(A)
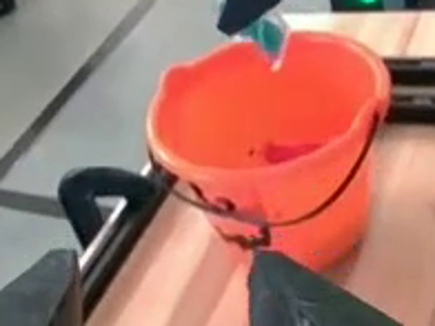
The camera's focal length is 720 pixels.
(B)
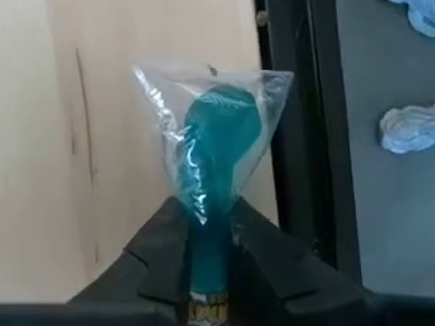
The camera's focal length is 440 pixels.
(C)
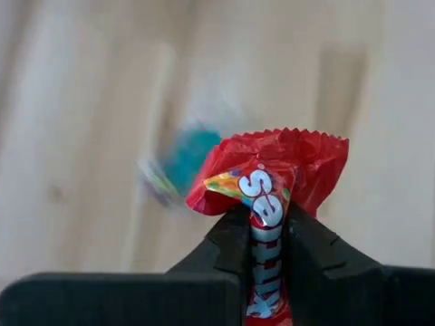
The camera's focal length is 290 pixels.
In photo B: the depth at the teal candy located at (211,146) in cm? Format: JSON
{"estimate_cm": 9.5}

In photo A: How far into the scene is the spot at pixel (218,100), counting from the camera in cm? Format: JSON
{"estimate_cm": 57.8}

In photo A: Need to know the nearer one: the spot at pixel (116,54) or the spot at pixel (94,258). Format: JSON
{"estimate": "spot at pixel (94,258)"}

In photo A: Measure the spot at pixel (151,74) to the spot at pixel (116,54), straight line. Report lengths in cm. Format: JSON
{"estimate_cm": 27.4}

